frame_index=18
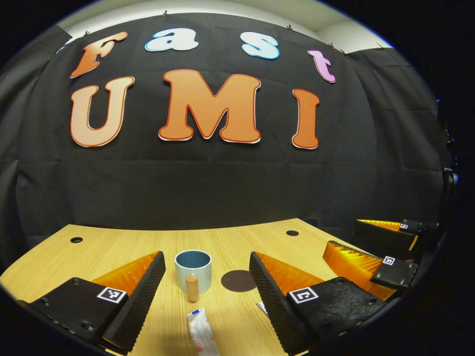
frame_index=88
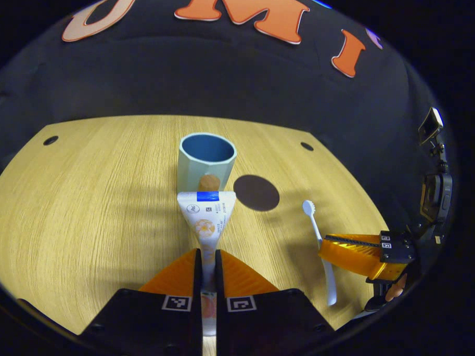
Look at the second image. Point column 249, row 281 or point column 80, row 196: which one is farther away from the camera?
Point column 80, row 196.
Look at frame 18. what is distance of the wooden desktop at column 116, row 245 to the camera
398mm.
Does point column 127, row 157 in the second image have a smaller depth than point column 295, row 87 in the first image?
Yes.
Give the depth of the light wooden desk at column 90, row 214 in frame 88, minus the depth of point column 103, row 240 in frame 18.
-236mm.
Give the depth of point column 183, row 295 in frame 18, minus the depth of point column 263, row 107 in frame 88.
-219mm.
